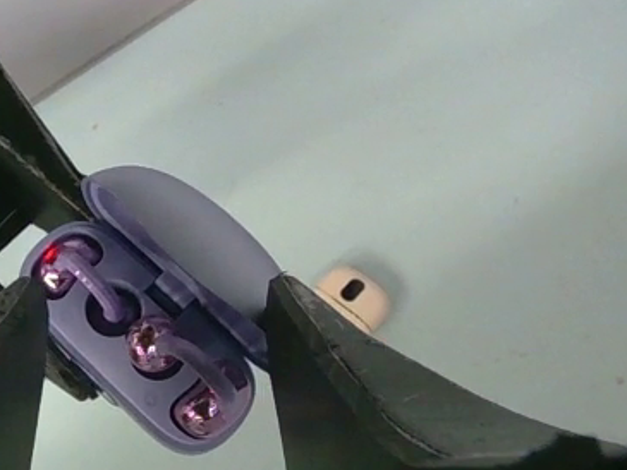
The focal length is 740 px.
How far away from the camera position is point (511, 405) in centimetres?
52.2

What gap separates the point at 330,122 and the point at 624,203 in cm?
23.0

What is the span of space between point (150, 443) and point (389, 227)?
24.7 cm

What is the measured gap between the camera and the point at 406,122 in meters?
0.643

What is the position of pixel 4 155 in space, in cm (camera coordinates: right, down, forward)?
(-8.3, -2.1, 18.6)

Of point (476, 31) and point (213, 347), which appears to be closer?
point (213, 347)

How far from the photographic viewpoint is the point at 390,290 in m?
0.575

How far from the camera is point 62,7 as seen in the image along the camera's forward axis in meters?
0.759

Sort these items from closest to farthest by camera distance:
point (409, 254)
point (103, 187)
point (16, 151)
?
point (103, 187) → point (16, 151) → point (409, 254)

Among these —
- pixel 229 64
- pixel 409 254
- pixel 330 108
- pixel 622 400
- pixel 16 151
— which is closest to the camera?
pixel 16 151

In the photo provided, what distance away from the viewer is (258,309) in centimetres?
15.7

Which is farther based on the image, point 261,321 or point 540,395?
point 540,395

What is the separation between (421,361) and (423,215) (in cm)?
11.7

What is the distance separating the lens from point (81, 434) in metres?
0.560

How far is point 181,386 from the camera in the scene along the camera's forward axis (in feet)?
0.519

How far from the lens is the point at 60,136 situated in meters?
0.714

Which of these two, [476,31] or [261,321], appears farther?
[476,31]

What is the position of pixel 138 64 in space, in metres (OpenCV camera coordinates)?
(-0.181, -0.177, 0.739)

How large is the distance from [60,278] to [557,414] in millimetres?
423

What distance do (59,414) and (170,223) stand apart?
18.61 inches

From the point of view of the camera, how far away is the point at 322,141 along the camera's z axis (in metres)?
0.650

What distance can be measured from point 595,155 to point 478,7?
17.9cm

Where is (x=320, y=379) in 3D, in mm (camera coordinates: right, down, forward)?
(0, 19, 100)
